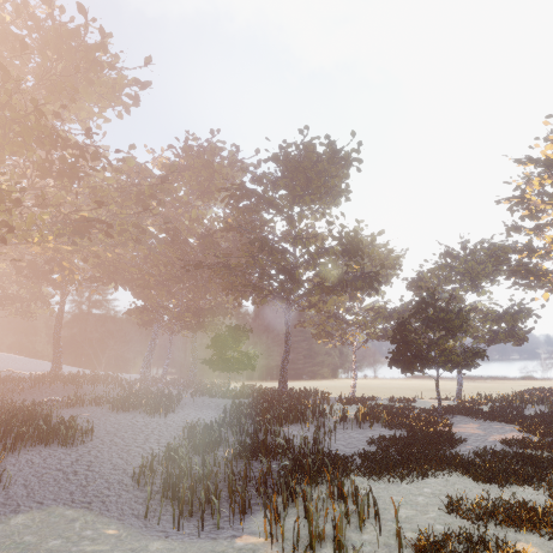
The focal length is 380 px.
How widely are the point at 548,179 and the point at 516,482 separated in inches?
1590

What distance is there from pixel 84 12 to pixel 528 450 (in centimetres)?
4328

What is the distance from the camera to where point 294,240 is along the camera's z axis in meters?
33.1

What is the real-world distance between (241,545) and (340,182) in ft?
109

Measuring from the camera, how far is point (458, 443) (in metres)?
18.6

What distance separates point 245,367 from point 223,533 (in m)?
30.8

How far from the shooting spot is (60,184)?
1331 inches

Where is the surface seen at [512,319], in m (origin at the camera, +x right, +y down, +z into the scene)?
(24.71, 4.52, 37.82)

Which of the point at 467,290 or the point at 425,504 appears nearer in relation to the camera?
the point at 425,504

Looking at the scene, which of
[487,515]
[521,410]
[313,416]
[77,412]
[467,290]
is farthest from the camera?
[467,290]

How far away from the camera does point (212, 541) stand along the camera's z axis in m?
10.7

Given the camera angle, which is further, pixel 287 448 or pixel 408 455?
pixel 287 448

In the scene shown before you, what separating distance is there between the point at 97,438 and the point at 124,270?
33988mm

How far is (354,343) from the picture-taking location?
2026 inches

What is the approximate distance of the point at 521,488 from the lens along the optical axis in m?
12.9

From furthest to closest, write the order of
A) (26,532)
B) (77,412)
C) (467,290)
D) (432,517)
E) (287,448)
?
(467,290), (77,412), (287,448), (26,532), (432,517)

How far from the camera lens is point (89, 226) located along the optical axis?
34787 mm

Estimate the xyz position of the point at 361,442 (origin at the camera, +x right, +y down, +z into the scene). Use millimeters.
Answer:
(4755, 9110, 20440)

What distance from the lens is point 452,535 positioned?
31.1 ft

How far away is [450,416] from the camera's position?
2764 centimetres

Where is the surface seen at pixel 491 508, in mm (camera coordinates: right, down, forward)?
(6379, 6855, 10613)

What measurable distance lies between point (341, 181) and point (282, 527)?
3269cm
